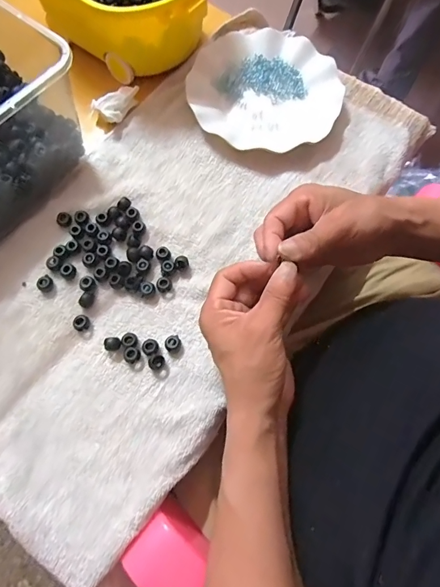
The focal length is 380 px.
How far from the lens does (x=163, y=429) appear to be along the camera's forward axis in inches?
13.75

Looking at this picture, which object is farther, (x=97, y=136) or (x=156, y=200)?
(x=97, y=136)

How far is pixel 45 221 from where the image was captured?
407mm

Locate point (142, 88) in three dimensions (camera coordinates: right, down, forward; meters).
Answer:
(-0.099, -0.263, 0.474)

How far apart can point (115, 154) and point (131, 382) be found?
0.259m

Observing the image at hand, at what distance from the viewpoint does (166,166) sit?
1.425ft

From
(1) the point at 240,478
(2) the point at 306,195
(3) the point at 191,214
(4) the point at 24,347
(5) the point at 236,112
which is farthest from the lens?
(5) the point at 236,112

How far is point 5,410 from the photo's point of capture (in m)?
0.352

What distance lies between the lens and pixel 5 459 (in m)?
0.340

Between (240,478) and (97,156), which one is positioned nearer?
(240,478)

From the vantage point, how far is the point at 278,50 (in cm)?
47.9

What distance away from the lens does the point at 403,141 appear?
1.470ft

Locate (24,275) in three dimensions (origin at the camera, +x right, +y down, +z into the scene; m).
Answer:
(-0.202, -0.019, 0.393)

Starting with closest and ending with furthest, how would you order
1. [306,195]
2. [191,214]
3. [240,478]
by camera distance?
1. [240,478]
2. [306,195]
3. [191,214]

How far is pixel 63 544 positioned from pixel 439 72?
1167mm

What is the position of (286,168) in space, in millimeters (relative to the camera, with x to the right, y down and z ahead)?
(76, -143, 430)

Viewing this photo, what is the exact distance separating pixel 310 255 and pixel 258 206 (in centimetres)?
12.6

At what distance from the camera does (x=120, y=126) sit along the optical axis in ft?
1.474

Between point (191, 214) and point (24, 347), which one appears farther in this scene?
point (191, 214)

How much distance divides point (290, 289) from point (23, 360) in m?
0.259

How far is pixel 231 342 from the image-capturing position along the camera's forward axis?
0.306 metres

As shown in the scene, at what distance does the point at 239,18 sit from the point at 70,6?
22.3cm

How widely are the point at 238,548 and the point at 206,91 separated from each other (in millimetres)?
457
